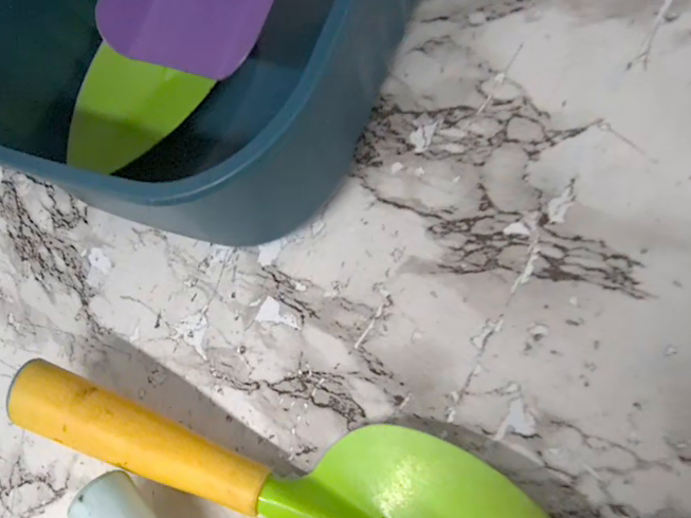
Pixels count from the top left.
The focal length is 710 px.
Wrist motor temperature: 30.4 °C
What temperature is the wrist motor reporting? The wrist motor is reporting 30.4 °C.
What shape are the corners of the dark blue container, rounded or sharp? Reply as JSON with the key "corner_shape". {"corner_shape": "rounded"}
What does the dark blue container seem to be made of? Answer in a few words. Smooth plastic
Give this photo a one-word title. Utensils
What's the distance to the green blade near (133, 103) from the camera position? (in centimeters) 30.8 cm
